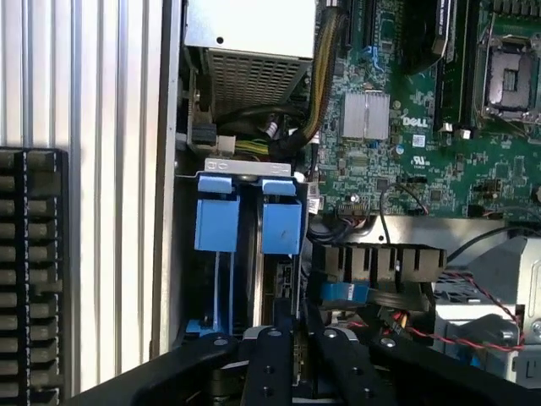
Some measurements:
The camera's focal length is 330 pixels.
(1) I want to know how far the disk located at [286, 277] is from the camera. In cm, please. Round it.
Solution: 18
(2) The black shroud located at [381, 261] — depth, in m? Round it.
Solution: 0.25
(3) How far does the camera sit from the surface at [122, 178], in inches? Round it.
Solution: 13
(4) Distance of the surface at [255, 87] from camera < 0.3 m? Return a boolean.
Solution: True
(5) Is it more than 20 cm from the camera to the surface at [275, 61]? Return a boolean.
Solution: False
